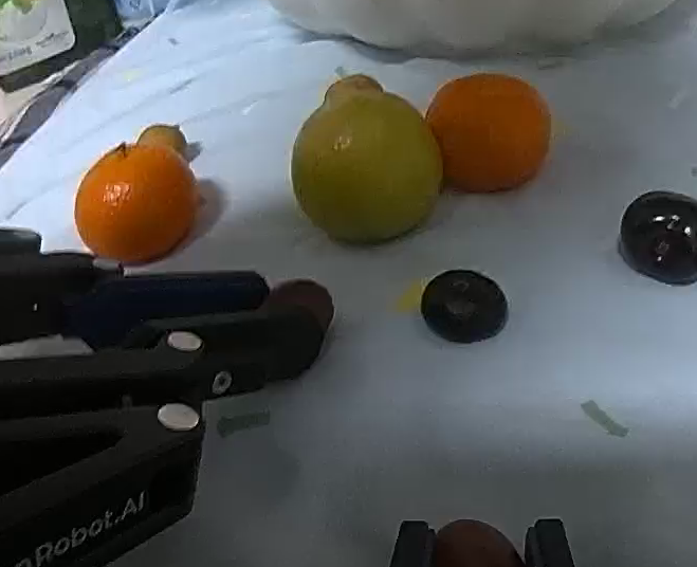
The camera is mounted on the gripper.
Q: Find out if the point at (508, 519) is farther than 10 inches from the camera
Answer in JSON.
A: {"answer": false}
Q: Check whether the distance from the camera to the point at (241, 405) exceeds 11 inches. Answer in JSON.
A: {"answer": false}
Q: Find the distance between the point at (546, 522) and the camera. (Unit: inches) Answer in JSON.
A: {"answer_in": 4.3}
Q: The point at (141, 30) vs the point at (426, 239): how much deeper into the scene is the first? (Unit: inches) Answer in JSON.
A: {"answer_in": 10.2}
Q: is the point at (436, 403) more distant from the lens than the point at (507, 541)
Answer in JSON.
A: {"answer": true}
